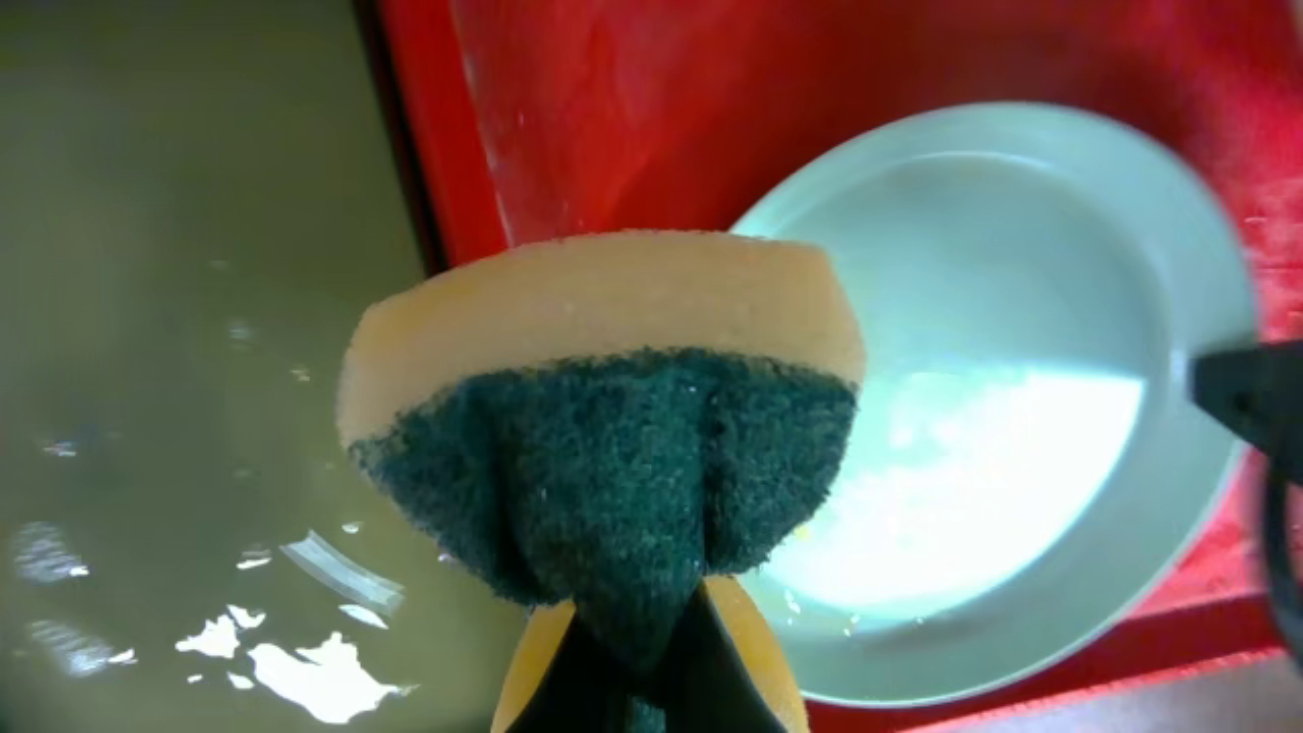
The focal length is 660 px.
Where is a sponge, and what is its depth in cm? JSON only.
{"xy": [599, 387], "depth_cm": 6.1}
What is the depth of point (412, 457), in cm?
6.4
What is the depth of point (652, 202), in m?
0.181
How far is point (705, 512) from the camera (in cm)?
7.1
